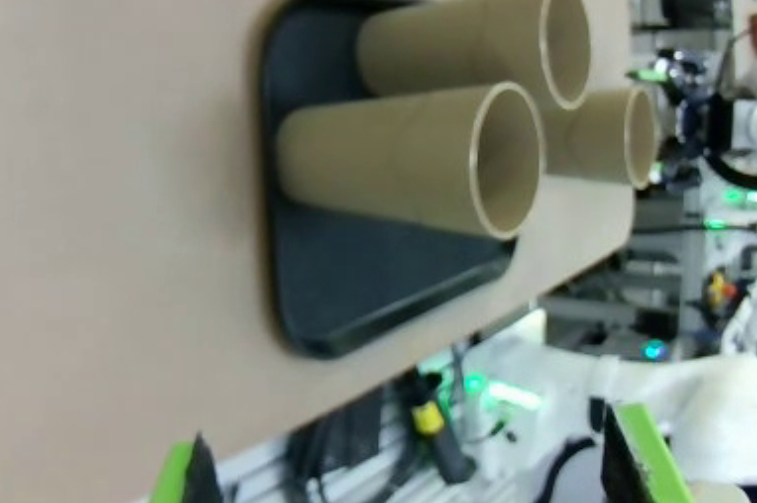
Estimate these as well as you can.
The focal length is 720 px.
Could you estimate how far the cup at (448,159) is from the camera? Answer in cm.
About 37.2 cm.
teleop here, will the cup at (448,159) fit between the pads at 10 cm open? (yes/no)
Yes
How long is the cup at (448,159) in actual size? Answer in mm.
Somewhere around 166 mm.
